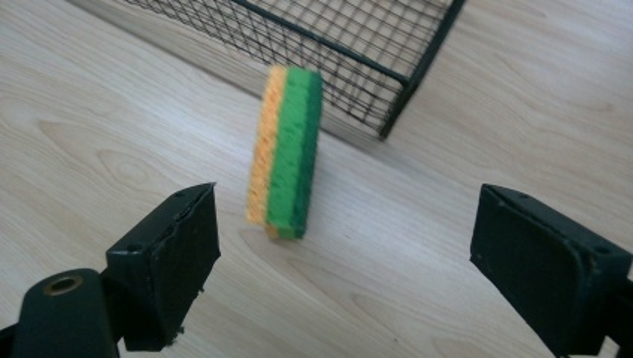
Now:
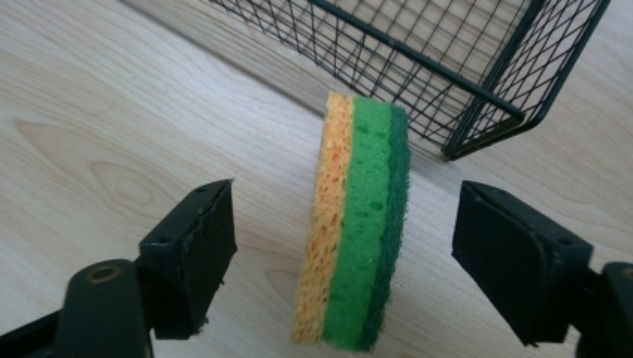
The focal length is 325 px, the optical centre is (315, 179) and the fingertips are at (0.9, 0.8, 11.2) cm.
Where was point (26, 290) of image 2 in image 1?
[37, 255]
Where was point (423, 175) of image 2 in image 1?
[365, 152]
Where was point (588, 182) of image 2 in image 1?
[492, 152]
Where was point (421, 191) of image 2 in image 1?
[365, 165]
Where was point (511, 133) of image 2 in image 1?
[405, 98]
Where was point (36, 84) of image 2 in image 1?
[57, 93]
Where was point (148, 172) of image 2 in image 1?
[145, 157]
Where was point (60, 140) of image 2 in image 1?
[73, 135]
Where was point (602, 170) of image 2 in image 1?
[501, 143]
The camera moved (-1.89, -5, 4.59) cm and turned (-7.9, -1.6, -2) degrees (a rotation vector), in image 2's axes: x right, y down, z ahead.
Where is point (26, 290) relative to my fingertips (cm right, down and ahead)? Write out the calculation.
Same point in image 1: (37, 255)
Lens distortion: small
Corrected for the turn = (37, 255) rotated by (7.9, 1.6, 2) degrees = (56, 199)
Shift in y = 199 − 290 = -91 px
Pixels from centre = 199 − 179 = 20 px
Depth = (focal length × move down − pixels from centre × move ahead) ÷ shift = (325 × (-5) − 20 × 4.59) ÷ (-91) = (-1625 − 91.8) ÷ (-91) = -1716.8 ÷ (-91) = 18.9 cm
Right of the camera ≈ -17.0 cm
Down from the camera ≈ 6.5 cm
From the fingertips = (right, down, depth) − fingertips = (-17.0, 6.5, 18.9) − (0.9, 0.8, 11.2) = (-17.9, 5.7, 7.7) cm
If I closed now, would that point be between the fingertips? no
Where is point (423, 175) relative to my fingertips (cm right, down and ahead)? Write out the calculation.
Same point in image 1: (365, 152)
Lens distortion: small
Corrected for the turn = (365, 152) rotated by (7.9, 1.6, 2) degrees = (377, 108)
Shift in y = 108 − 175 = -67 px
Pixels from centre = 108 − 179 = -71 px
Depth = (focal length × move down − pixels from centre × move ahead) ÷ shift = (325 × (-5) − (-71) × 4.59) ÷ (-67) = (-1625 − (-325.89)) ÷ (-67) = -1299.11 ÷ (-67) = 19.4 cm
Right of the camera = (x − centre x) × depth ÷ focal length = (423 − 315) × 19.4 ÷ 325 = 6.4 cm
Down from the camera = (y − centre y) × depth ÷ focal length = (175 − 179) × 19.4 ÷ 325 = -0.2 cm
From the fingertips = (right, down, depth) − fingertips = (6.4, -0.2, 19.4) − (0.9, 0.8, 11.2) = (5.5, -1.0, 8.2) cm
If I closed now, would that point be between the fingertips? no
